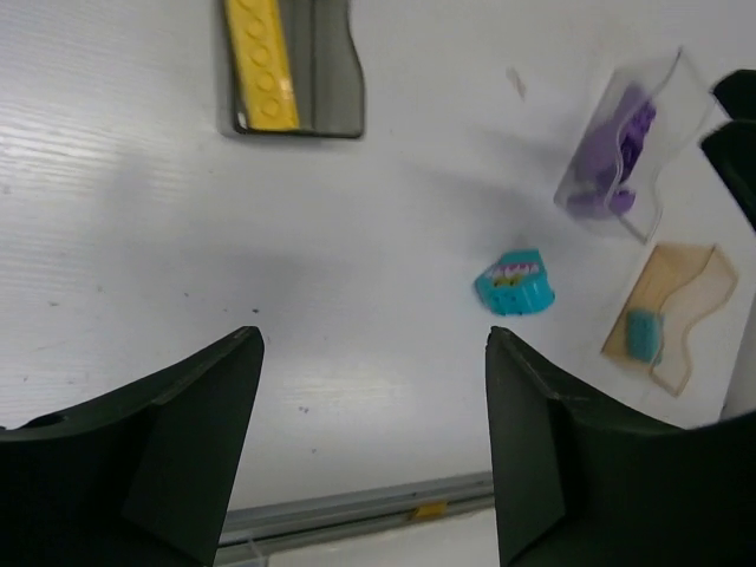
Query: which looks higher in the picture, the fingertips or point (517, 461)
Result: The fingertips are higher in the picture.
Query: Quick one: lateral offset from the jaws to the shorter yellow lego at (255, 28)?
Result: Maybe 7.1 centimeters to the left.
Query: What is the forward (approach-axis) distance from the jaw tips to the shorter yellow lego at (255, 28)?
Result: Approx. 22.0 centimeters.
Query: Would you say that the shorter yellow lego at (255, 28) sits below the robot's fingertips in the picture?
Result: No.
